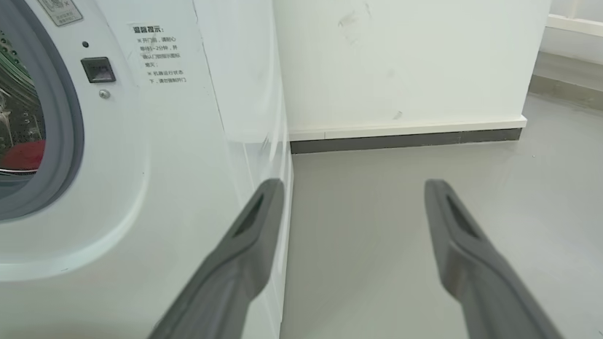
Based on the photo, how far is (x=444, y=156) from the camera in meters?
0.989

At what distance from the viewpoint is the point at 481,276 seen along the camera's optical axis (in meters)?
0.074

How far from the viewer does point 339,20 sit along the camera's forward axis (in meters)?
0.849

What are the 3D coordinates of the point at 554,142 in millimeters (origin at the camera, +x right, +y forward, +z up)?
(756, 985, 82)

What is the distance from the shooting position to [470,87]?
90.9 cm

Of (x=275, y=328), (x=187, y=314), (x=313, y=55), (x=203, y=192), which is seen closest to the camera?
(x=187, y=314)

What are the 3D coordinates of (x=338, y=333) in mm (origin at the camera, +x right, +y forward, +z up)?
(62, 612, -281)

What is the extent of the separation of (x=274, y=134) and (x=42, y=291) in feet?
1.299

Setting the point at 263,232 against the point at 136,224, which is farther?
the point at 136,224

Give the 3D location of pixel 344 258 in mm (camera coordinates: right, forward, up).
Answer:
(87, 740, -183)

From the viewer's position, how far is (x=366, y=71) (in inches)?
35.93

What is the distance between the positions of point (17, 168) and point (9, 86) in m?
0.325

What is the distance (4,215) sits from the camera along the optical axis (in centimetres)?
44.2

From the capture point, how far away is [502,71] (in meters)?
0.878

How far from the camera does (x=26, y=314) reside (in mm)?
525

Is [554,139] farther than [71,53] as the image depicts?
Yes

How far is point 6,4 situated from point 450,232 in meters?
0.378

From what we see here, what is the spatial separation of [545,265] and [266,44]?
0.686m

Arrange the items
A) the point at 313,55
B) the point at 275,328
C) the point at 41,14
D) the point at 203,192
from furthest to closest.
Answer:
the point at 313,55
the point at 275,328
the point at 203,192
the point at 41,14

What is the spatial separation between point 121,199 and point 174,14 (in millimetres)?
226

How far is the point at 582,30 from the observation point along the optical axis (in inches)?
48.37

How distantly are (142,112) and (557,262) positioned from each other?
2.530 feet

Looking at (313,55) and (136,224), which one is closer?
(136,224)
